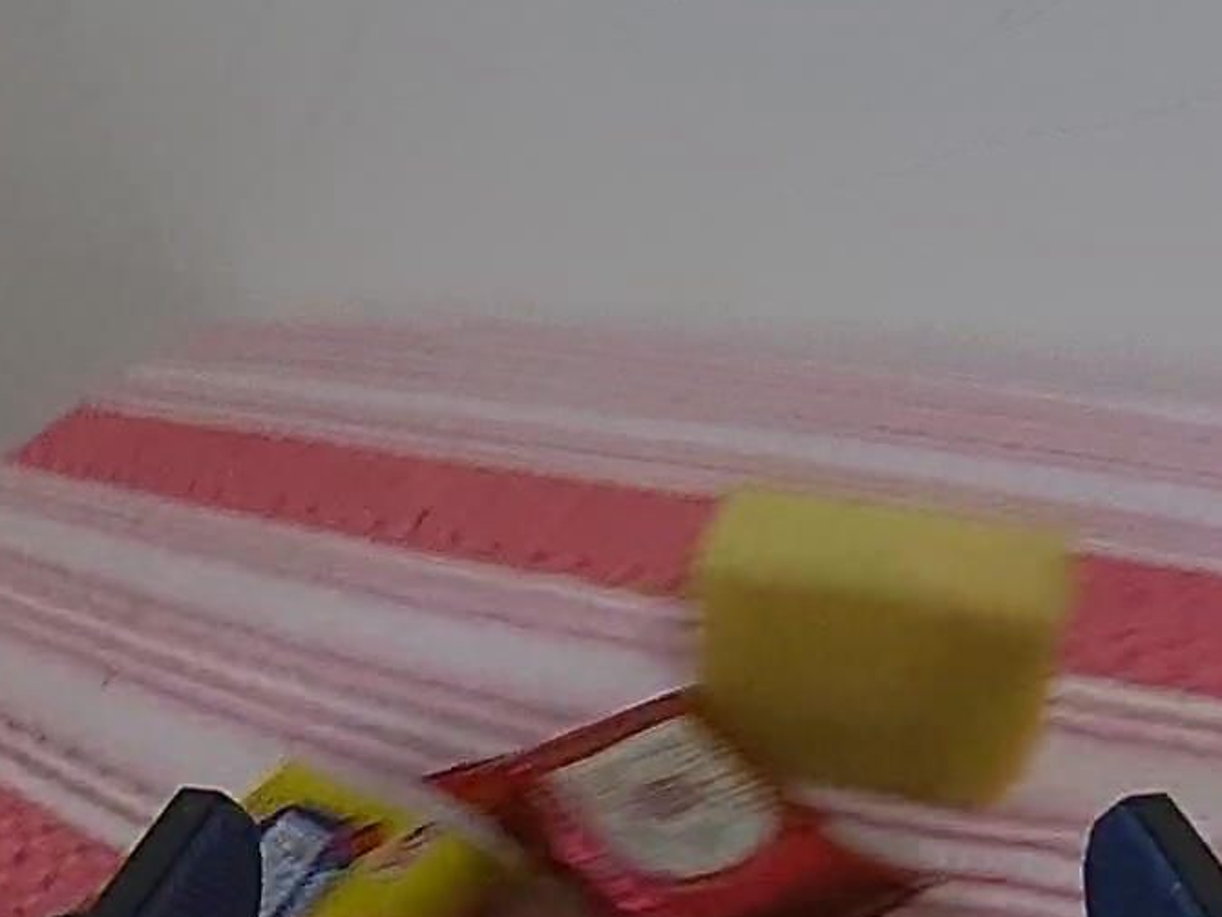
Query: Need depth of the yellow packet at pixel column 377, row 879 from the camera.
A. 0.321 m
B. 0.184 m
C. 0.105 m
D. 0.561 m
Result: B.
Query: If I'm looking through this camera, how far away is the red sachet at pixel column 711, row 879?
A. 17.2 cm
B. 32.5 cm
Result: A.
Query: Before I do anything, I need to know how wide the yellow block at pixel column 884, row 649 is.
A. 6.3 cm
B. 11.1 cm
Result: A.
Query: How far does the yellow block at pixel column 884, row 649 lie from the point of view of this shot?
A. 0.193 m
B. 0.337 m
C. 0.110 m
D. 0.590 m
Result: A.
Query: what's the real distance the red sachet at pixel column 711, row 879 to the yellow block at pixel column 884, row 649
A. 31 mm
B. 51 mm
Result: B.
